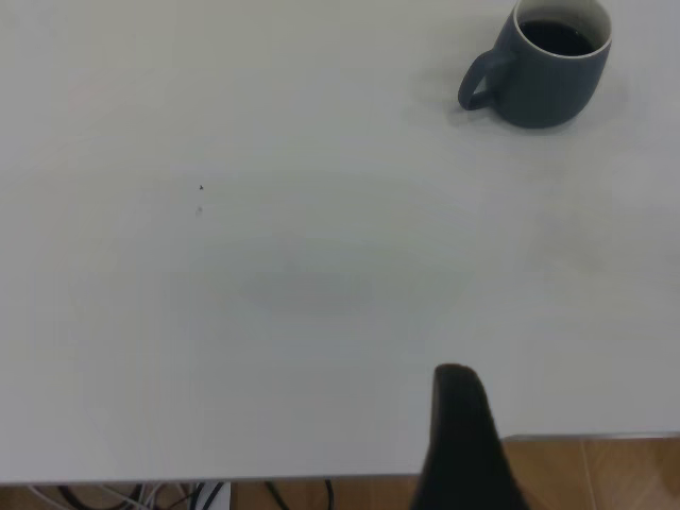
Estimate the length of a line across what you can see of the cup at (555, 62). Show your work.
Physical size ≈ 8.8 cm
Edge pixels: (495, 44), (600, 76)
Size in the image = √((600 - 495)² + (76 - 44)²) = 110 px
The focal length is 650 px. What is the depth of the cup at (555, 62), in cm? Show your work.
Distance from the camera = focal length · physical size / size in the image = 650 · 8.8 / 110 = 52.0 cm
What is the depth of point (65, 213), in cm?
54.4
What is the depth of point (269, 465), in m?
0.463
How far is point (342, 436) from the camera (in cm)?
47.2
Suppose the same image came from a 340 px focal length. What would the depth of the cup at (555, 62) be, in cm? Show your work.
Distance from the camera = focal length · physical size / size in the image = 340 · 8.8 / 110 = 27.2 cm
